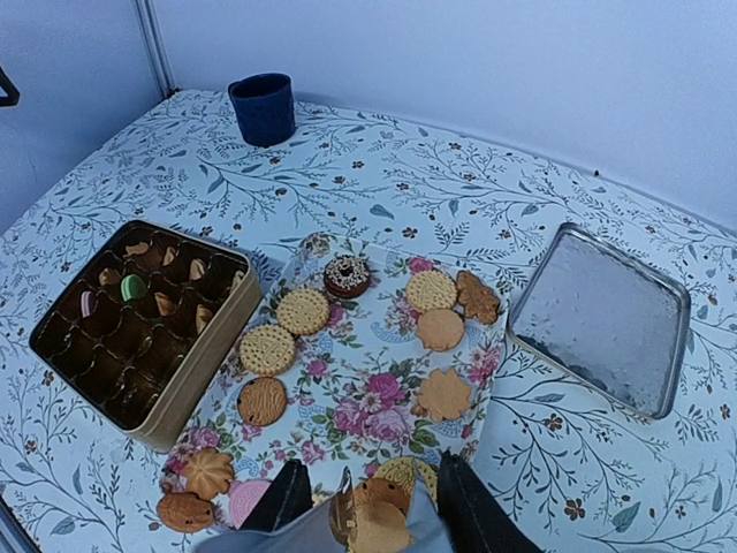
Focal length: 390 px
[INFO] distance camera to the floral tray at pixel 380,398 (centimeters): 30.1
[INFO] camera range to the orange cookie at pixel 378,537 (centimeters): 21.4
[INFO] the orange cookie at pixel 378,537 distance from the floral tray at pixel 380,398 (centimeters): 11.2
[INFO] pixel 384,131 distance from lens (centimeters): 55.9
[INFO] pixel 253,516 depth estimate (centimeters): 6.7
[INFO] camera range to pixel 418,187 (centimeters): 47.2
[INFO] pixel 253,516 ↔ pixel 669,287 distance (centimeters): 47.7
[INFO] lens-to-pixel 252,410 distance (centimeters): 28.8
